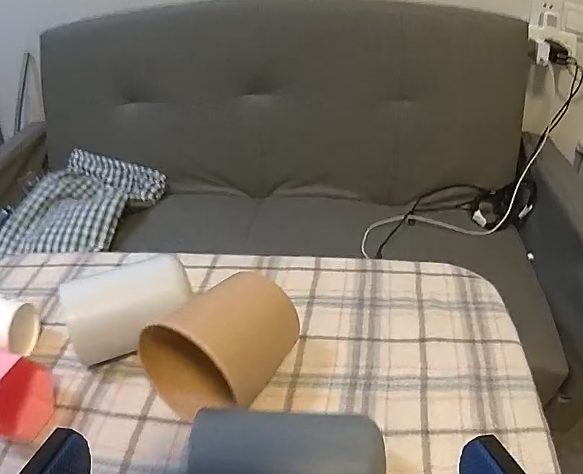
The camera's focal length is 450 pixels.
what depth is the table at (421,341) at
Give it in millimetres.
Answer:
355 mm
Which is closer: the brown cup at (220,347), the spot at pixel (134,151)?
Answer:
the brown cup at (220,347)
Checking: how far is the checked cloth at (76,211) from my camera right now? Give it in millimetres.
Answer:
835 mm
Report the depth difference of the spot at pixel (229,147) with respect to the spot at pixel (9,413). Give it in millimetres.
Answer:
733 mm
Give me the range from the camera to the grey sofa at (292,138). Give it in millimetres.
Answer:
954 mm
please estimate depth for the spot at pixel (560,340)
Give it in millimetres.
Answer:
636 mm
How far away from the viewer does the spot at pixel (242,4) sit? Give it in millimetres.
Answer:
862 mm
How far away from the viewer does the spot at pixel (167,6) sit? Give it in millimetres.
Answer:
891 mm
